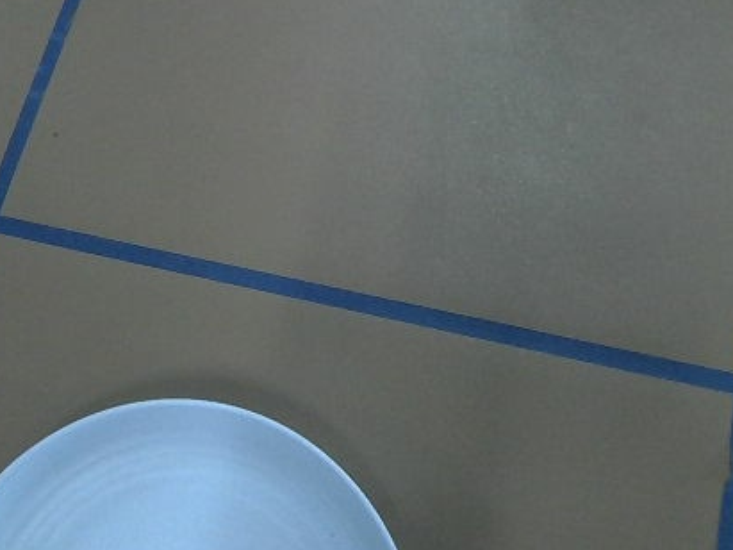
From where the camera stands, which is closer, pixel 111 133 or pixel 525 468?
pixel 525 468

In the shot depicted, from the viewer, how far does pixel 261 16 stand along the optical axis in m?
0.466

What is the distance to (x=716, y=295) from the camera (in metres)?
0.406

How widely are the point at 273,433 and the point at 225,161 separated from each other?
0.498 feet

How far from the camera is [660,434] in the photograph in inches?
15.42

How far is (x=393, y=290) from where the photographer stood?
1.376 ft

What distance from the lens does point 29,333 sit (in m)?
0.428

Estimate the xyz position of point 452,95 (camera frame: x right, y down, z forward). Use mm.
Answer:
(46, -97, 444)

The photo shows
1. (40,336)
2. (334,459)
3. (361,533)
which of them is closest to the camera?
(361,533)

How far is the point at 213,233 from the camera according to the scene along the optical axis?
0.435 metres

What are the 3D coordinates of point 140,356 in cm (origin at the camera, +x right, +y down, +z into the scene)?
(-11.6, 4.2, 42.1)

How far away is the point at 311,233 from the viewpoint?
0.430 meters

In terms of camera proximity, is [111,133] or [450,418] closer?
[450,418]

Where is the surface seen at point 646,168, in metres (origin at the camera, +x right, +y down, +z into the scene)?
(0.144, -0.055, 0.425)

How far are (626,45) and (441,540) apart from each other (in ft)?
0.899

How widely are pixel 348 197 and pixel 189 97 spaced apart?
0.108 m

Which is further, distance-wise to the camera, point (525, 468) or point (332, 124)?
point (332, 124)

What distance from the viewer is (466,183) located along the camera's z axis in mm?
431

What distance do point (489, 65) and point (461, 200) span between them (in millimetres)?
79

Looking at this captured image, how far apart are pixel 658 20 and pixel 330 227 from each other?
8.26 inches

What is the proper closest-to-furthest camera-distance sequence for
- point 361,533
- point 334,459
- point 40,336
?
point 361,533
point 334,459
point 40,336

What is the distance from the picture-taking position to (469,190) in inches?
16.91

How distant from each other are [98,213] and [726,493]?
0.343m
